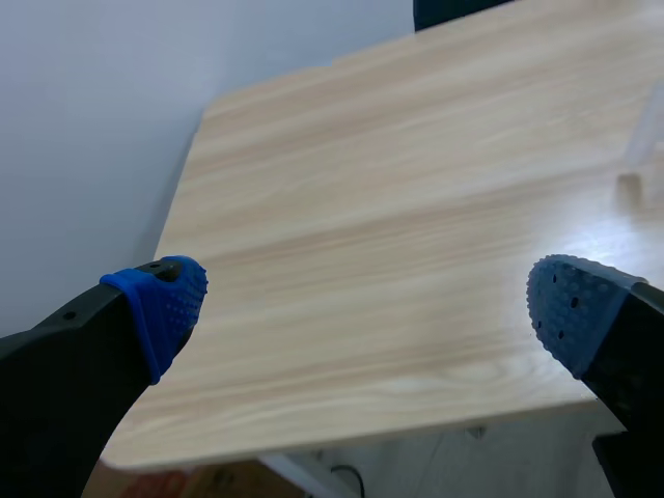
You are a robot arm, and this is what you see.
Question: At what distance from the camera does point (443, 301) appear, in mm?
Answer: 324 mm.

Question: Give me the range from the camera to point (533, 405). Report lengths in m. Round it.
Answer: 0.26 m.

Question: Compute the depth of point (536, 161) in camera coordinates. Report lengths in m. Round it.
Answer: 0.39 m.

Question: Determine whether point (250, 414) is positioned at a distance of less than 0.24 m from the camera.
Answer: No.

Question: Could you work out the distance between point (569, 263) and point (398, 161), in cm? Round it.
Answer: 37 cm.

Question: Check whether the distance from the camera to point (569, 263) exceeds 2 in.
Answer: Yes.

